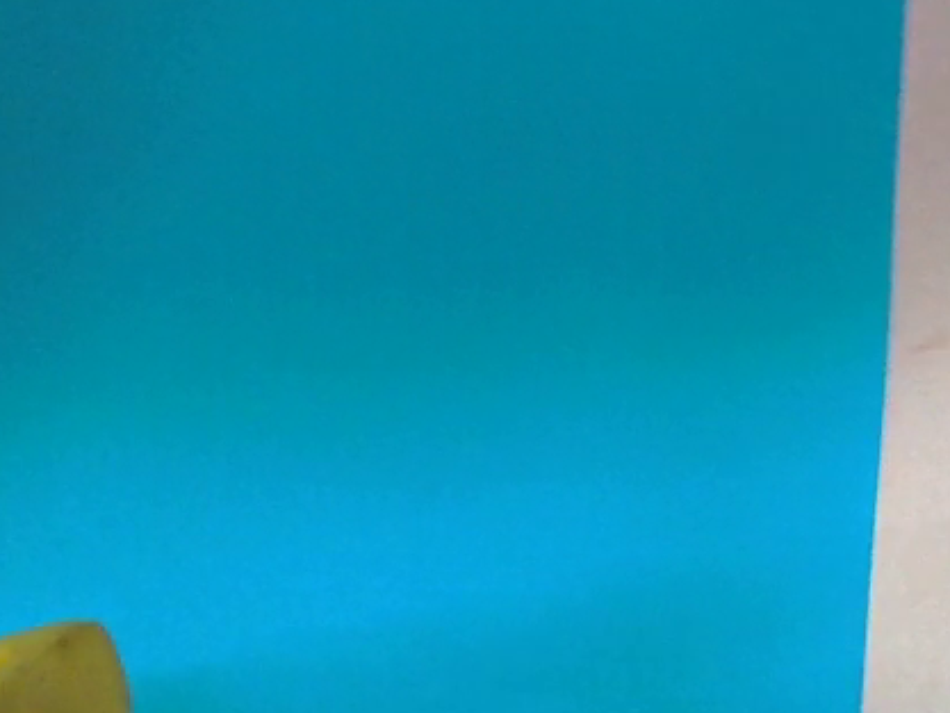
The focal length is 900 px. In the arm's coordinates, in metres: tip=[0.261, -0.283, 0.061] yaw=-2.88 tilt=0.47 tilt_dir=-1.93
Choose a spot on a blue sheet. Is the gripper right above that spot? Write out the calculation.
Blue sheet: pixel (372, 313)
Spot straight below the gripper: (479, 536)
Error right in the image ≈ -0.015 m
Error up in the image ≈ 0.035 m
Image right, in the arm's axes = (cos(yaw), sin(yaw)) = (cos(-2.88), sin(-2.88)) = (-0.966, -0.259)
Image up, in the arm's axes = (-sin(yaw), cos(yaw)) = (0.259, -0.966)
Move = error right × image right + error up × image up = -0.015 × (-0.966, -0.259) + 0.035 × (0.259, -0.966) = (0.024, -0.030) m
Goal = tip + move = (0.261, -0.283) + (0.024, -0.030) = (0.285, -0.313) m
Distance to move = √(0.024² + (-0.030)²) = 0.038 m
Lined up (within 0.02 m)? 0.038 ≥ 0.02, so no
